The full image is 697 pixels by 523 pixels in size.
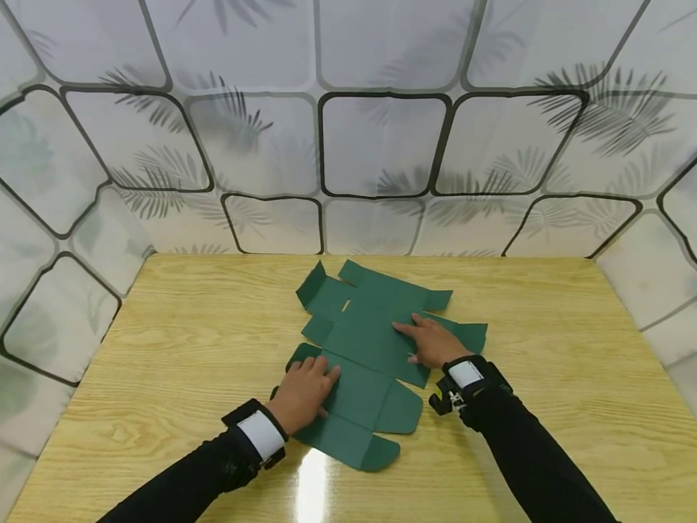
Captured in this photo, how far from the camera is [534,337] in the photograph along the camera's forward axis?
0.667 m

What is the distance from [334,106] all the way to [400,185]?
0.617ft

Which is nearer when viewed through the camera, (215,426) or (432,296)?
(215,426)

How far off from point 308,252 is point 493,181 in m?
0.395

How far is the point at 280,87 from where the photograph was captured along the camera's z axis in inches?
18.96

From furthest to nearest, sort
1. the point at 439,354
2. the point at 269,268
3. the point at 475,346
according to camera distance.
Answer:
the point at 269,268 > the point at 475,346 > the point at 439,354

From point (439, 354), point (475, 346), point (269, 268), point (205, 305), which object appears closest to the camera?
point (439, 354)

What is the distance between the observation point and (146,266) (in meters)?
0.744

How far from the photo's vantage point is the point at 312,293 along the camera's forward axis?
697 millimetres

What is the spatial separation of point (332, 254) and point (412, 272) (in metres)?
0.181

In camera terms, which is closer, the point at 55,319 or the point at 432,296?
the point at 55,319

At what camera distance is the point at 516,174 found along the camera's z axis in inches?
24.12

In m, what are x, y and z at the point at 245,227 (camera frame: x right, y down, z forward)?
(-0.214, -0.079, 0.708)

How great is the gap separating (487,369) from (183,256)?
653mm

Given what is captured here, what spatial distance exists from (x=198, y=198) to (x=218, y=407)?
0.409 meters

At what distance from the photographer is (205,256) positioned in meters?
0.769

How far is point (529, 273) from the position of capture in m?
0.766

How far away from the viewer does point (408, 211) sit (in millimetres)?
666

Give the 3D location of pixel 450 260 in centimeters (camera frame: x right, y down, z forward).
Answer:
(22.7, -0.2, 79.6)

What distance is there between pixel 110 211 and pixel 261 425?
514mm

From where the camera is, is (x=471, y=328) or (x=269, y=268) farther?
(x=269, y=268)

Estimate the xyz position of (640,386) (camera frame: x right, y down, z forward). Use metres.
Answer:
(0.482, 0.230, 0.606)

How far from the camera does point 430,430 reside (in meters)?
0.544
